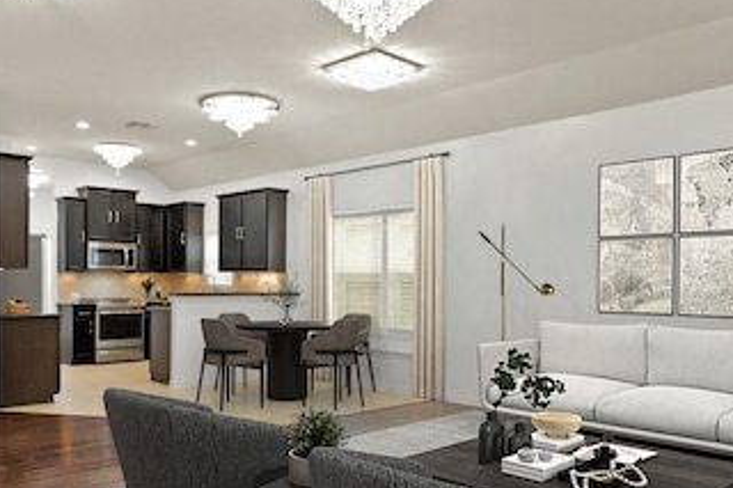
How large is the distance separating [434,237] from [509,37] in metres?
2.85

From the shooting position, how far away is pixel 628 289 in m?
6.11

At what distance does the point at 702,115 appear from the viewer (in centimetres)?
576

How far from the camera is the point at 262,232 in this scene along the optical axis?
9.60 meters

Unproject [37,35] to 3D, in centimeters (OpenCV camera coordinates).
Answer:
(-251, -157, 516)

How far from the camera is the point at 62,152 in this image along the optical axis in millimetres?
10077

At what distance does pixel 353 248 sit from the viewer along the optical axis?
8.80 m

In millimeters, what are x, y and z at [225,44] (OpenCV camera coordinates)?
(-1126, -1561, 5398)

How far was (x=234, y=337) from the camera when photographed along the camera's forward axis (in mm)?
7149

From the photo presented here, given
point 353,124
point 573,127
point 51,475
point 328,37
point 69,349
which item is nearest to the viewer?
point 51,475

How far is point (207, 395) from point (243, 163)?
365 centimetres

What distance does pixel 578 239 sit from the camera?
650 cm

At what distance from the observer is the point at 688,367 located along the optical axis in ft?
17.5

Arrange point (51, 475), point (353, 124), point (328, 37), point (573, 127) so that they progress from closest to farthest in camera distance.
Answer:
point (51, 475) < point (328, 37) < point (573, 127) < point (353, 124)

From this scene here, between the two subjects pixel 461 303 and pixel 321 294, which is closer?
pixel 461 303

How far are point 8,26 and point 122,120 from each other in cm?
303

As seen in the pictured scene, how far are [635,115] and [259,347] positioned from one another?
4.36 metres

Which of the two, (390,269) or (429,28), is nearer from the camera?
(429,28)

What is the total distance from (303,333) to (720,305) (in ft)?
13.9

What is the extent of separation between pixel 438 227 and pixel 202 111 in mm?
2927

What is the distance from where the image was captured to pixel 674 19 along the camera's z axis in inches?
189

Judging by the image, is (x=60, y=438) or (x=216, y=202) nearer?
(x=60, y=438)

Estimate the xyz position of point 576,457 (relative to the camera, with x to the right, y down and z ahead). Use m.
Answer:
(1.11, 1.14, 3.52)
